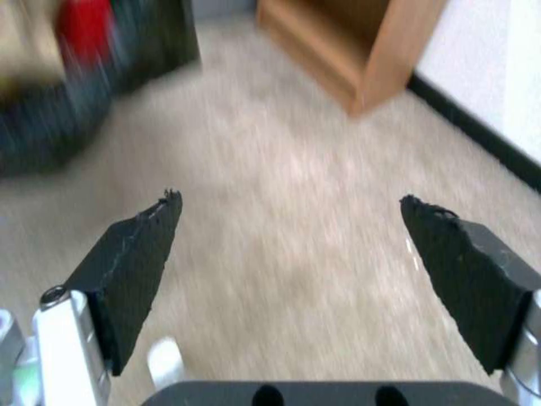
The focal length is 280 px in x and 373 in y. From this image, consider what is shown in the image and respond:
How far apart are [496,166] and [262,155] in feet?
2.18

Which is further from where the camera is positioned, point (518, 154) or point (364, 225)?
point (518, 154)

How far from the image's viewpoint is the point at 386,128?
71.7 cm

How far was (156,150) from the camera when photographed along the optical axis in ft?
1.59

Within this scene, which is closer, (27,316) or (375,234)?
(27,316)

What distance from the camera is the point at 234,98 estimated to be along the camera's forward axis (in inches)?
24.78

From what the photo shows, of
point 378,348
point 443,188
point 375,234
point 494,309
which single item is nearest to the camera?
point 494,309

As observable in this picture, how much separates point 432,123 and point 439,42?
6.81 inches

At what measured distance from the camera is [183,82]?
0.62 meters

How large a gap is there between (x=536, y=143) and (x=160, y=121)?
899 mm

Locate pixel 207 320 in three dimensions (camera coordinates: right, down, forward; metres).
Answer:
(-0.080, 0.110, 0.349)

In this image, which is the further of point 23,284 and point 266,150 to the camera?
point 266,150

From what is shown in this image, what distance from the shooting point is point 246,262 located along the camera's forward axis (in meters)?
0.41

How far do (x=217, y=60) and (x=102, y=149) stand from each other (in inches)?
13.98

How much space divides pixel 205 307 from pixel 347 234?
263 millimetres

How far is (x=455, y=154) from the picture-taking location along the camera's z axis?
0.73 m

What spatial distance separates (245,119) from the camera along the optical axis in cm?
59.5

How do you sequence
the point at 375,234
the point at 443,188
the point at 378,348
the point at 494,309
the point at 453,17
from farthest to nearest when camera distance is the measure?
the point at 453,17
the point at 443,188
the point at 375,234
the point at 378,348
the point at 494,309

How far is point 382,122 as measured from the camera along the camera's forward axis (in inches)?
28.72

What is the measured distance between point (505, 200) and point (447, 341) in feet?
1.40

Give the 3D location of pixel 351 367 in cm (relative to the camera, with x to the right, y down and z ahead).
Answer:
(10.6, 16.1, 35.9)

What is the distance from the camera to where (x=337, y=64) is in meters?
0.70

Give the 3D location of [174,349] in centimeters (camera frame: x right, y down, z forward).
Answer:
(-10.2, 11.6, 29.2)
